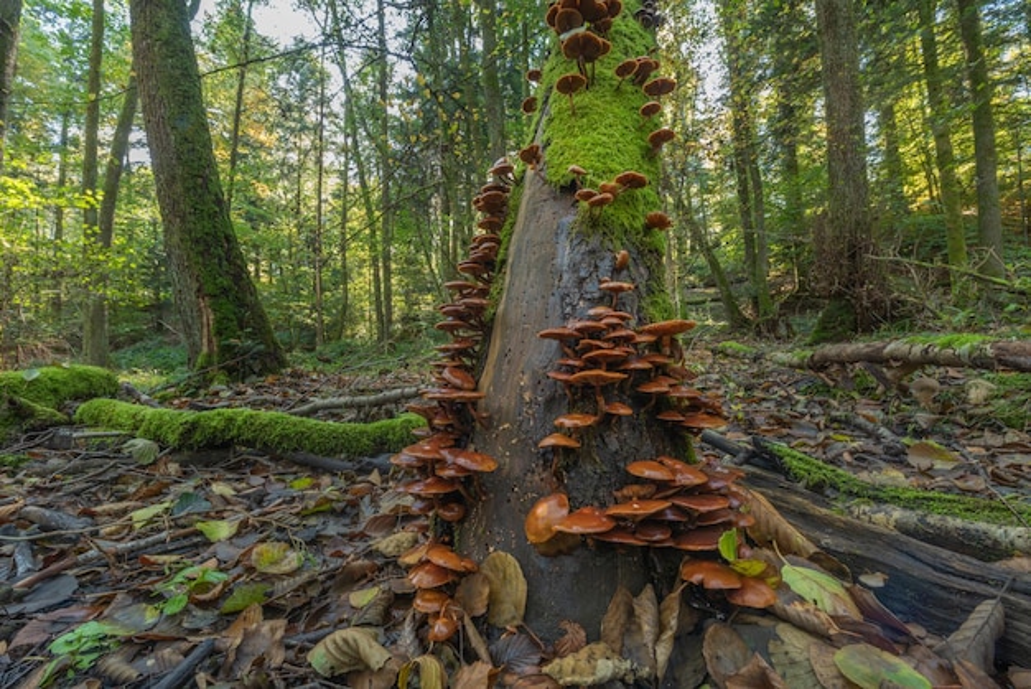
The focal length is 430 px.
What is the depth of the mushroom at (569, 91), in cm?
57.1
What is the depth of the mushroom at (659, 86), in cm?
61.3
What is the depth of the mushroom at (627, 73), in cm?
60.6
